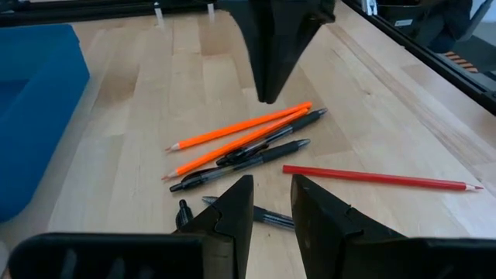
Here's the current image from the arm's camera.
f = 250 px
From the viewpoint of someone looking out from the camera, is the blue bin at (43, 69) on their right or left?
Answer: left
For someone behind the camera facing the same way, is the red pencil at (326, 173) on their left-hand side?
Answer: no
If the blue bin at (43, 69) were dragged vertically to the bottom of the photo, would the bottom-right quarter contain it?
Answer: no
